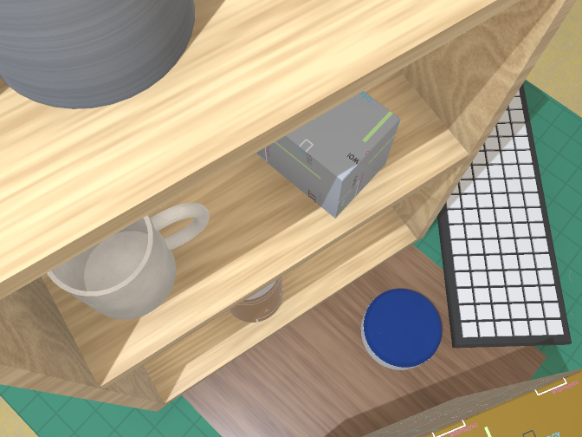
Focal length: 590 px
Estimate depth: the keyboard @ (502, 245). 67.4cm
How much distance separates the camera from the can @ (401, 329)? 62.4cm
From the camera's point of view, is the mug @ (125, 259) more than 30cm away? Yep
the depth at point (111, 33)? 20.6cm
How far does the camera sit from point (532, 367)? 64.3cm
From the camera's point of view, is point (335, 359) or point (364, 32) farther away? Point (335, 359)
